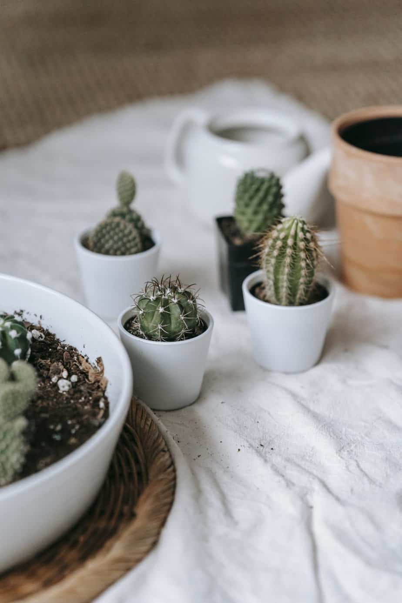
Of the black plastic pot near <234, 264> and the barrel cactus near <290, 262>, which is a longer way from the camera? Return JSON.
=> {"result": "black plastic pot"}
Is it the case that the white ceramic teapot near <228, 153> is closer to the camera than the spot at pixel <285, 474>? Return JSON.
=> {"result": false}
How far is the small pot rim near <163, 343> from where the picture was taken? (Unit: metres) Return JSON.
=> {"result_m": 0.608}
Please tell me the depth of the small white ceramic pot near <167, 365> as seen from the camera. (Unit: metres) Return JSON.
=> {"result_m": 0.619}
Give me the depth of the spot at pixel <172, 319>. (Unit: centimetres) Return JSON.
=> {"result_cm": 61.2}
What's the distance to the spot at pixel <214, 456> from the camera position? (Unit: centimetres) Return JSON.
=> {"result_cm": 60.5}
